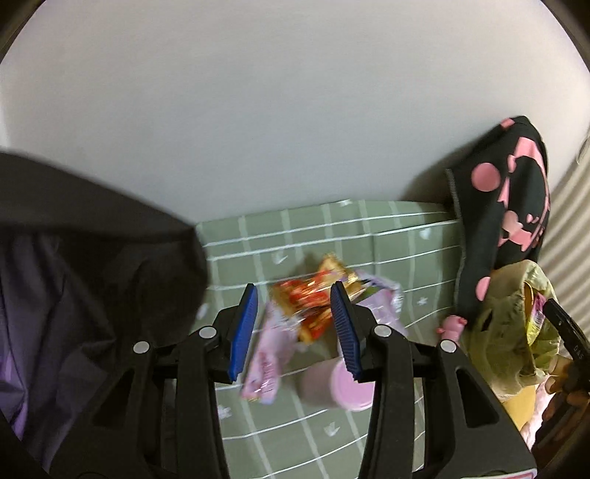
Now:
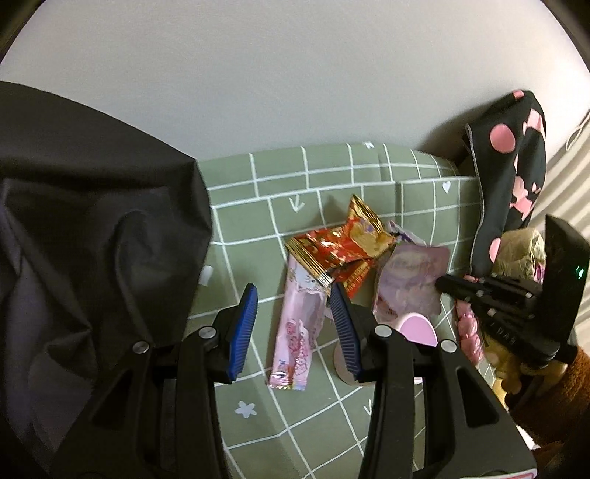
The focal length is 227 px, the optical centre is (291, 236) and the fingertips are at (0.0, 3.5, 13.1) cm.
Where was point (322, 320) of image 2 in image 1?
[292, 352]
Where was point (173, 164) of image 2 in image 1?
[176, 228]
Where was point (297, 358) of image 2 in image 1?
[268, 379]
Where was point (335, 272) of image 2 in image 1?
[305, 313]
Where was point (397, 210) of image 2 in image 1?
[372, 260]
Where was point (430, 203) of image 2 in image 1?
[406, 251]
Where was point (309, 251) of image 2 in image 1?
[284, 296]
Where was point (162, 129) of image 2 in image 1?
[168, 198]
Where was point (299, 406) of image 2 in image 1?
[267, 416]
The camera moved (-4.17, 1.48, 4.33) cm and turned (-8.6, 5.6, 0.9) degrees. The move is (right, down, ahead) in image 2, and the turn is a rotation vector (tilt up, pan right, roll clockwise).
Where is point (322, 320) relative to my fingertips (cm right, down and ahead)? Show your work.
Same point in image 1: (292, 352)
Lens distortion: small
With the camera's turn undone = (292, 352) rotated by (8.6, -5.6, -0.9) degrees = (272, 312)
Disparity in x = 272 - 322 = -50 px
Pixels from centre = 272 - 291 = -19 px
Depth = (focal length × move right - pixels from centre × move ahead) / disparity = (227 × (-4.17) - (-19) × 4.33) / (-50) = (-946.59 - (-82.27)) / (-50) = -864.32 / (-50) = 17.3 cm
Right of the camera ≈ 2.5 cm
Down from the camera ≈ 6.8 cm
From the fingertips = (right, down, depth) - fingertips = (2.5, 6.8, 17.3) - (0.0, 3.5, 13.1) = (2.5, 3.3, 4.2) cm
Between the fingers? no
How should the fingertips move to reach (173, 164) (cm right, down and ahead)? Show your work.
Same point in image 1: (176, 228)
Lens distortion: too large to triangulate
Depth by eye ≈ 12.9 cm
Right of the camera ≈ -7.8 cm
Down from the camera ≈ -4.7 cm
From the fingertips = (right, down, depth) - fingertips = (-7.8, -4.7, 12.9) - (0.0, 3.5, 13.1) = (-7.8, -8.2, -0.2) cm
Between the fingers? no
